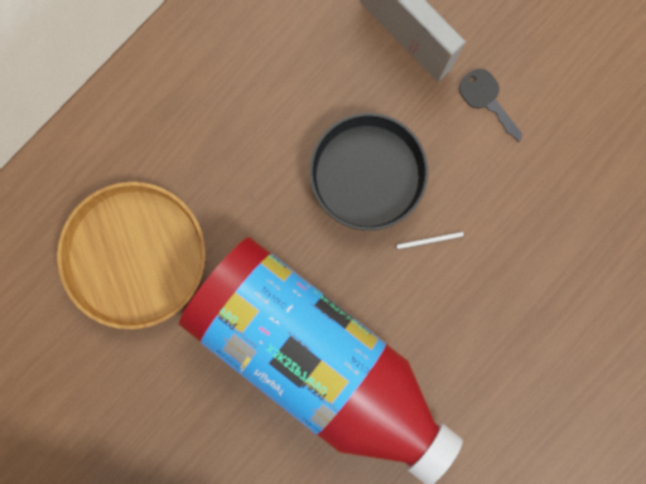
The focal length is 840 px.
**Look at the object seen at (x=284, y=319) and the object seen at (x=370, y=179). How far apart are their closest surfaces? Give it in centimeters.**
3.7 cm

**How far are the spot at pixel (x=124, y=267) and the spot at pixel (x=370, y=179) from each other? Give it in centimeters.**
14.6 cm

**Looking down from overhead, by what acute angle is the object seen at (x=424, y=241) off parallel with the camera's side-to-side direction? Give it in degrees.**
11°

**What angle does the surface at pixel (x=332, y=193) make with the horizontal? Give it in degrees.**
0°

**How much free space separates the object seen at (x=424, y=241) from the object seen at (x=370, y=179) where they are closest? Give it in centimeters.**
1.2 cm

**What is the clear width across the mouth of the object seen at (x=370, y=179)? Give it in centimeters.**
6.2 cm

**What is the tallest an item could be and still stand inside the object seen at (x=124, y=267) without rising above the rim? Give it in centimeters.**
1.0 cm

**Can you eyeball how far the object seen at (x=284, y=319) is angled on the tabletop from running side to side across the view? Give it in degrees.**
38°

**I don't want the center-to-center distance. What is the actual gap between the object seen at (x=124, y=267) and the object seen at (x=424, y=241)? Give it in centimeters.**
10.7 cm

